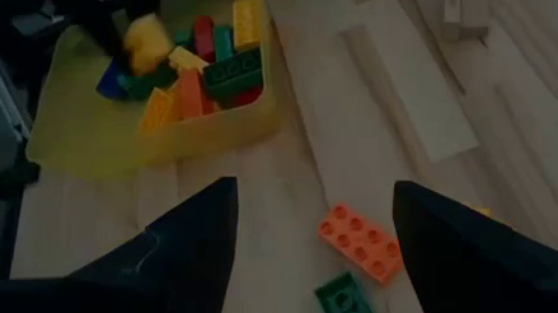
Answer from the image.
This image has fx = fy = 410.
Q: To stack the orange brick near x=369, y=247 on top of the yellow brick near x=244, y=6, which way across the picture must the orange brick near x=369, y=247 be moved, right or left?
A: left
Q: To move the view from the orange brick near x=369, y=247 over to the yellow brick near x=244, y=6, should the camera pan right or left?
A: left
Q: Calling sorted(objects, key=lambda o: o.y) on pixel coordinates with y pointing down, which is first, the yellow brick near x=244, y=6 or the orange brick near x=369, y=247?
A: the yellow brick
